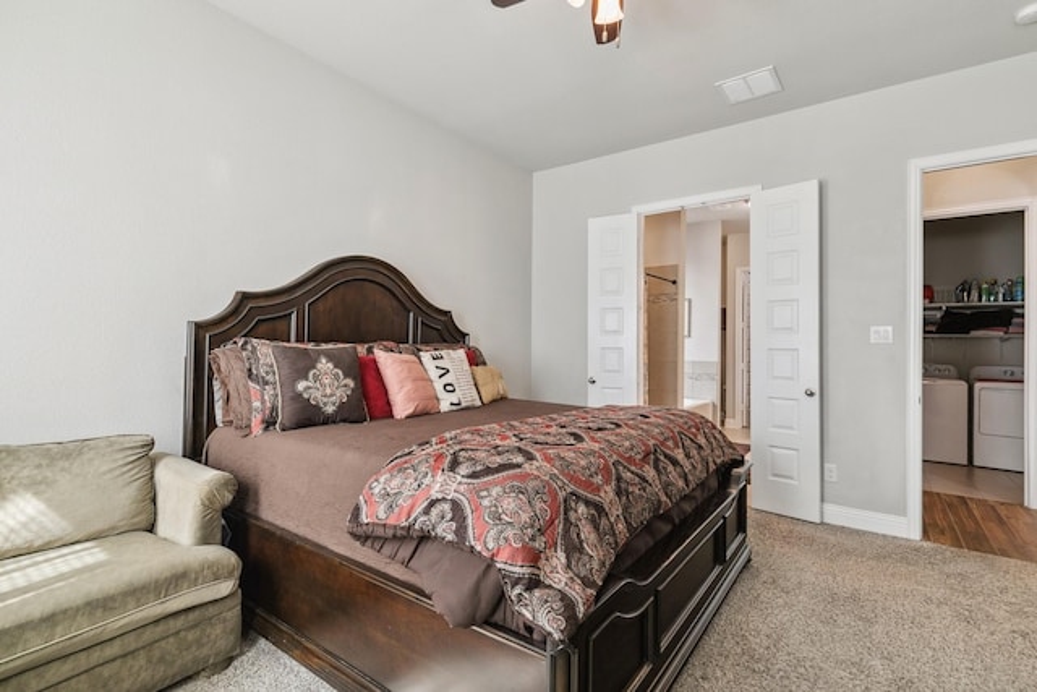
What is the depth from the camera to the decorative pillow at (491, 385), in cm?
337.7
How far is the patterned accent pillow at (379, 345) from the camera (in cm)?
296.1
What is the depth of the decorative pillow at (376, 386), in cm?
268.8
